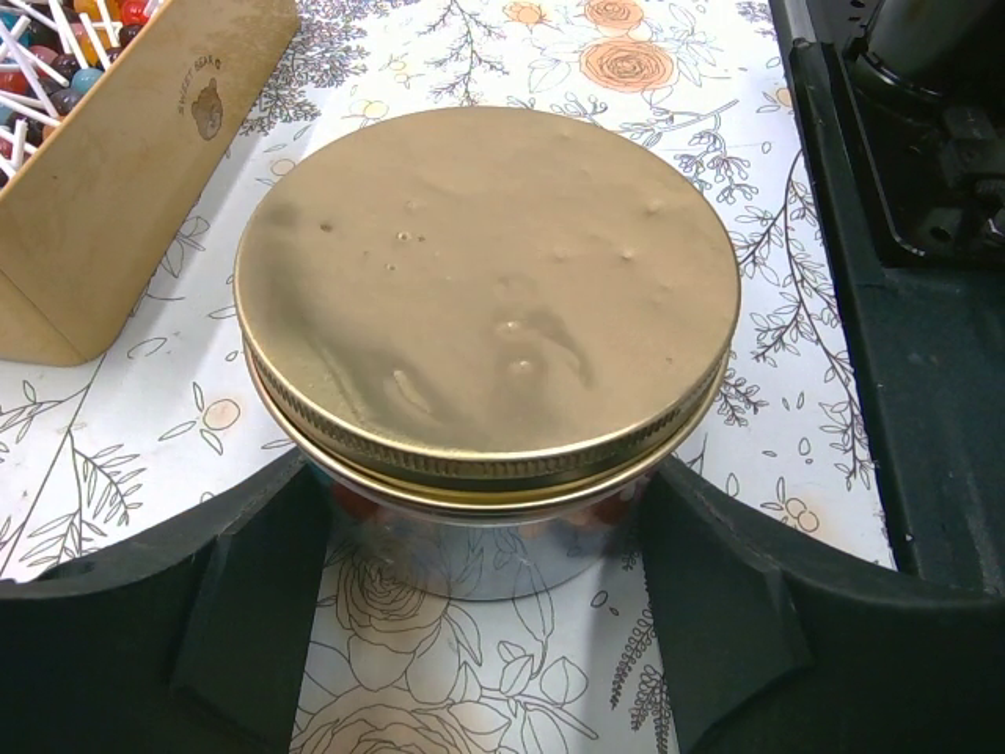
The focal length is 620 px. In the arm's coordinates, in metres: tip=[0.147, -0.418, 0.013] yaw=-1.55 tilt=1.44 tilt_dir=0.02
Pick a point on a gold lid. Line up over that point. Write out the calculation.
Gold lid: at (487, 294)
Going straight down, the gripper lands at: (484, 457)
Gap right in the picture ≈ 0.000 m
Gap up in the picture ≈ -0.002 m
Picture right, in the arm's axes = (cos(yaw), sin(yaw)) = (cos(-1.55), sin(-1.55)) = (0.021, -1.000)
Picture up, in the arm's axes = (-sin(yaw), cos(yaw)) = (1.000, 0.021)
Move = gap right × picture right + gap up × picture up = 0.000 × (0.021, -1.000) + (-0.002) × (1.000, 0.021) = (-0.002, 0.000) m
New position = tip + move = (0.147, -0.418) + (-0.002, 0.000) = (0.145, -0.418) m
Distance to move = √((-0.002)² + 0.000²) = 0.002 m
Already lined up (within 0.02 m)? 0.002 < 0.02, so yes
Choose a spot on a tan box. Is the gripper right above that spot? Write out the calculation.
Tan box: at (91, 212)
Going straight down, the gripper lands at: (484, 457)
Gap right in the picture ≈ -0.103 m
Gap up in the picture ≈ 0.056 m
Picture right, in the arm's axes = (cos(yaw), sin(yaw)) = (cos(-1.55), sin(-1.55)) = (0.021, -1.000)
Picture up, in the arm's axes = (-sin(yaw), cos(yaw)) = (1.000, 0.021)
Move = gap right × picture right + gap up × picture up = -0.103 × (0.021, -1.000) + 0.056 × (1.000, 0.021) = (0.054, 0.104) m
New position = tip + move = (0.147, -0.418) + (0.054, 0.104) = (0.201, -0.314) m
Distance to move = √(0.054² + 0.104²) = 0.117 m
Lined up (within 0.02 m)? 0.117 ≥ 0.02, so no
